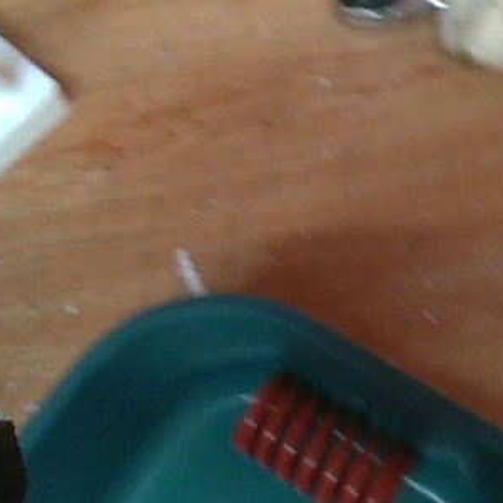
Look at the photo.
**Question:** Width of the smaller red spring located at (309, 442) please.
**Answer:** Best guess: 2.8 centimetres.

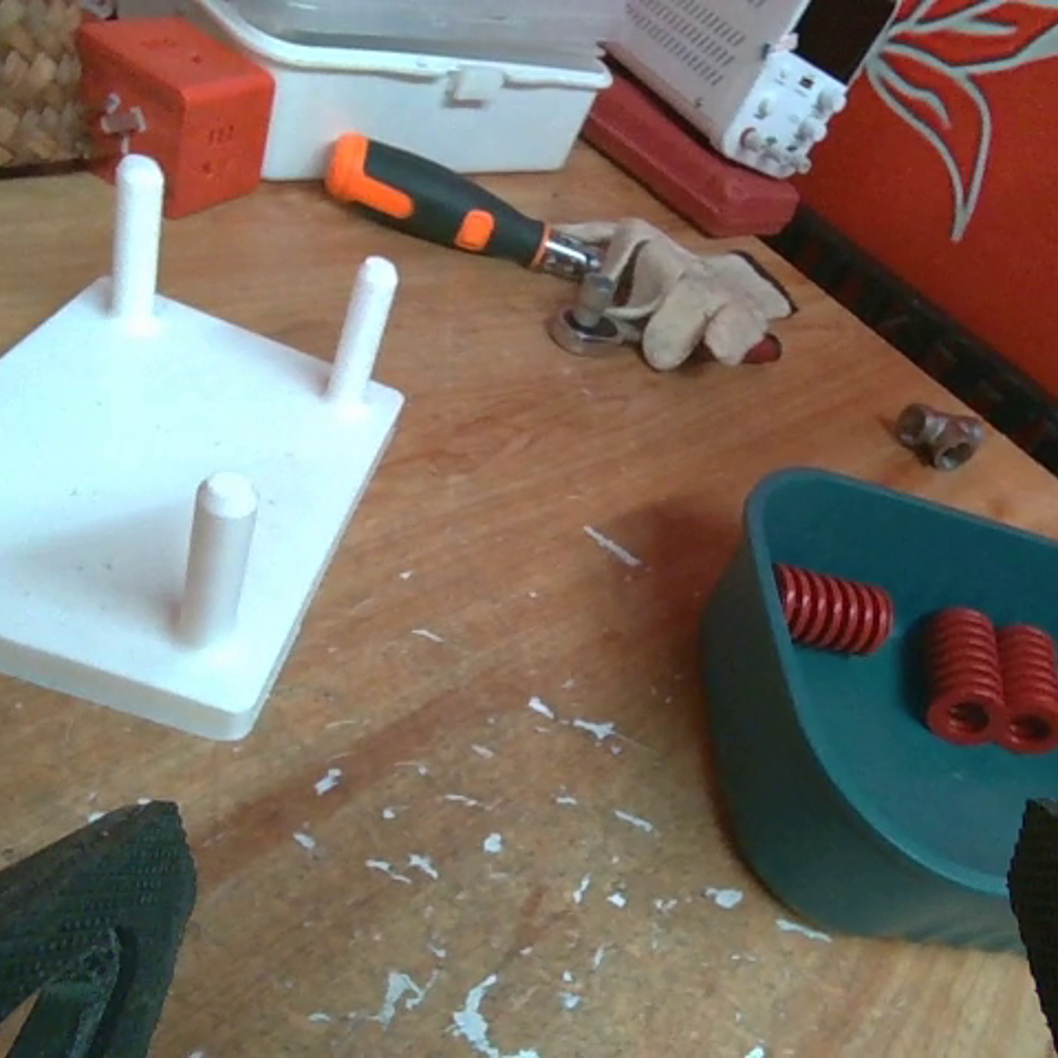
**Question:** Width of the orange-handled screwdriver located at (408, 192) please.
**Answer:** Best guess: 3.4 centimetres.

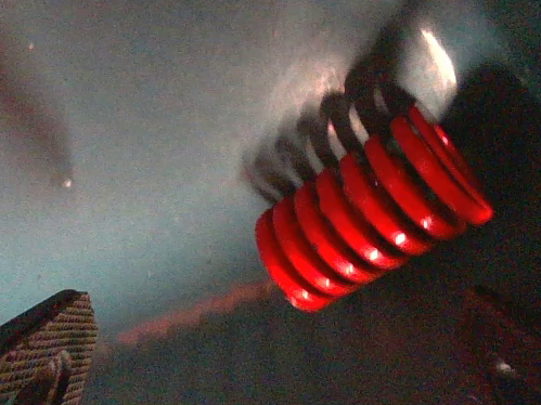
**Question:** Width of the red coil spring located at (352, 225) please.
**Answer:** Best guess: 2.6 centimetres.

